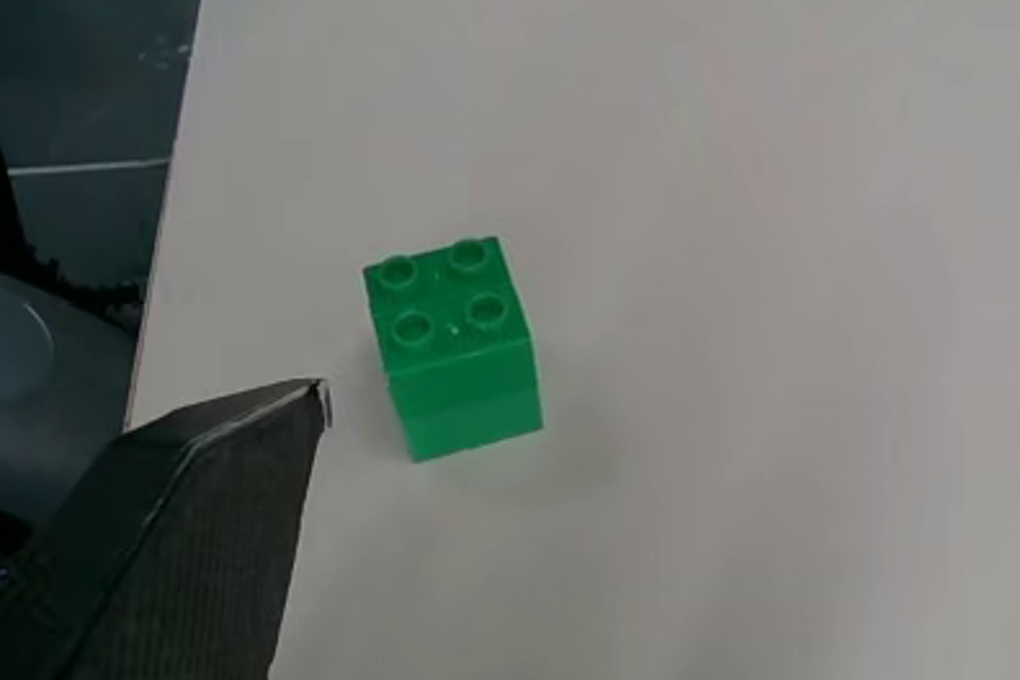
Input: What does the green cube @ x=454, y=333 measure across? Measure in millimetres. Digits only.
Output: 27
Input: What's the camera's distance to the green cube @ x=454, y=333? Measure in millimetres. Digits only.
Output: 195
